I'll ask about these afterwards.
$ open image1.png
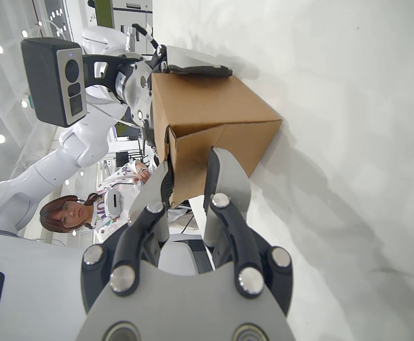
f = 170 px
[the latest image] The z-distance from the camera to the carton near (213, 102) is 120 mm.
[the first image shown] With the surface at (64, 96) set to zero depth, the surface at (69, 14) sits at 4087 mm.
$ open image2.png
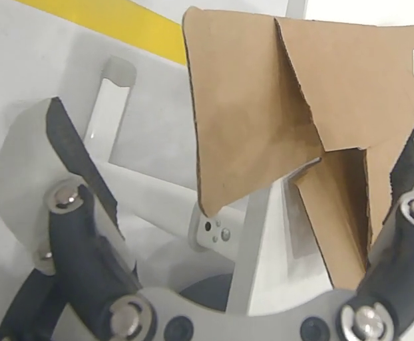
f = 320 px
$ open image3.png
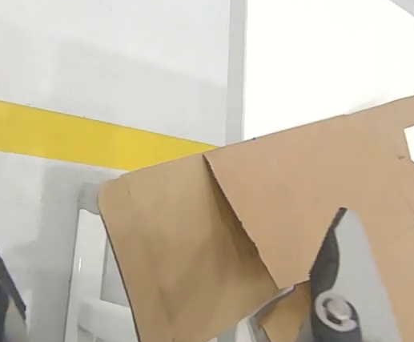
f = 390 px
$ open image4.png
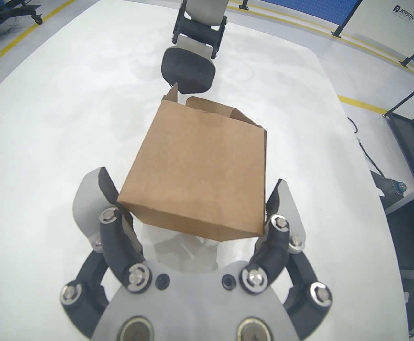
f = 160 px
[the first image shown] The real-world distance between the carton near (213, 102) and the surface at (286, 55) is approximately 56 mm.
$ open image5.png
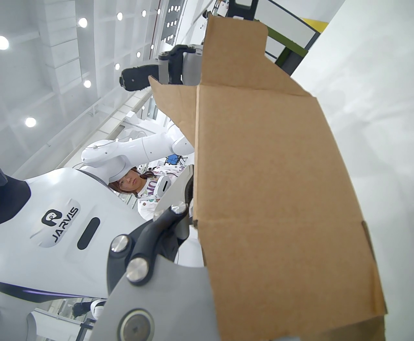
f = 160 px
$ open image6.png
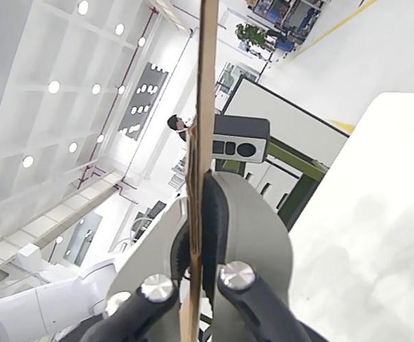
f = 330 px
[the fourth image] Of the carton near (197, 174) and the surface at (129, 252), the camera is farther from the carton near (197, 174).
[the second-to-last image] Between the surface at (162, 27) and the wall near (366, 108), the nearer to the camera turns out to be the wall near (366, 108).
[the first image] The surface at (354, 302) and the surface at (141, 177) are 890 mm apart.
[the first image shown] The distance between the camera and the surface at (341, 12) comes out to 72 mm.
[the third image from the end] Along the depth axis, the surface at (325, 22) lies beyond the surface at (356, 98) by 785 mm.
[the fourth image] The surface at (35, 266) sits 118 mm from the camera.
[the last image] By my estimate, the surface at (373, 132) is 561 mm from the camera.
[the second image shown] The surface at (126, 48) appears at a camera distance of 720 mm.
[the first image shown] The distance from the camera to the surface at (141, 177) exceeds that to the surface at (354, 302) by 778 mm.
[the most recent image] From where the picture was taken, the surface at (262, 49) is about 6217 mm away.
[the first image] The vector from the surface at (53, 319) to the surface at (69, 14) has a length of 7545 mm.
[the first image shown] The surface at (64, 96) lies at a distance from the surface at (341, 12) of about 194 mm.
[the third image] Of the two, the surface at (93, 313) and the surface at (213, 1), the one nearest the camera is the surface at (93, 313).
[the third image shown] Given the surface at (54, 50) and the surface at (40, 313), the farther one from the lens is the surface at (54, 50).
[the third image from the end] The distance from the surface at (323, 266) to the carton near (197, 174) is 182 mm.
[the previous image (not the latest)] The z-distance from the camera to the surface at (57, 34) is 3197 mm.
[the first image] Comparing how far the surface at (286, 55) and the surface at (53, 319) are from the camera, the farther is the surface at (53, 319).
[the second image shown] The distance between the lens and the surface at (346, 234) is 184 mm.
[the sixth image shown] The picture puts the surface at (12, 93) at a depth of 4659 mm.
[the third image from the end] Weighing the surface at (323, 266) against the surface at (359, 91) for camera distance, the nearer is the surface at (323, 266).
